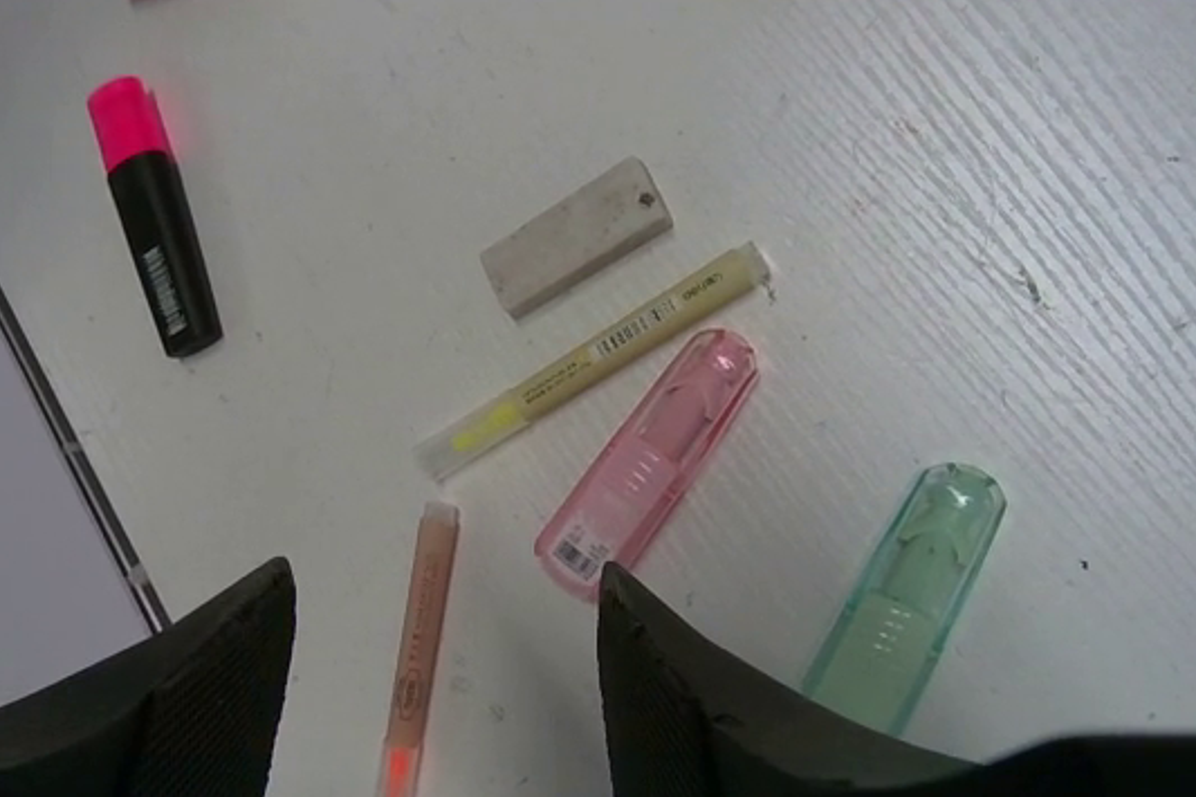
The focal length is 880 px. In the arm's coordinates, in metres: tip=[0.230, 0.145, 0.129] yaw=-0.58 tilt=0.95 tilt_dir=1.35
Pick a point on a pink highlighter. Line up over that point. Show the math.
Pink highlighter: pixel (627, 492)
Going straight down, the gripper lands at: (631, 536)
Gap right in the image ~ -0.002 m
Gap up in the image ~ 0.012 m
Image right, in the arm's axes = (cos(yaw), sin(yaw)) = (cos(-0.58), sin(-0.58)) = (0.836, -0.548)
Image up, in the arm's axes = (-sin(yaw), cos(yaw)) = (0.548, 0.836)
Move = gap right * image right + gap up * image up = -0.002 * (0.836, -0.548) + 0.012 * (0.548, 0.836) = (0.005, 0.011) m
Goal = tip + move = (0.230, 0.145) + (0.005, 0.011) = (0.235, 0.156) m
Distance to move = sqrt(0.005**2 + 0.011**2) = 0.012 m
Already lined up (within 0.02 m)? 0.012 < 0.02, so yes
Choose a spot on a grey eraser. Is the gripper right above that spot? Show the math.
Grey eraser: pixel (618, 212)
Going straight down, the gripper lands at: (631, 536)
Gap right in the image ~ -0.004 m
Gap up in the image ~ 0.090 m
Image right, in the arm's axes = (cos(yaw), sin(yaw)) = (cos(-0.58), sin(-0.58)) = (0.836, -0.548)
Image up, in the arm's axes = (-sin(yaw), cos(yaw)) = (0.548, 0.836)
Move = gap right * image right + gap up * image up = -0.004 * (0.836, -0.548) + 0.090 * (0.548, 0.836) = (0.046, 0.077) m
Goal = tip + move = (0.230, 0.145) + (0.046, 0.077) = (0.276, 0.222) m
Distance to move = sqrt(0.046**2 + 0.077**2) = 0.090 m
Lined up (within 0.02 m)? 0.090 >= 0.02, so no
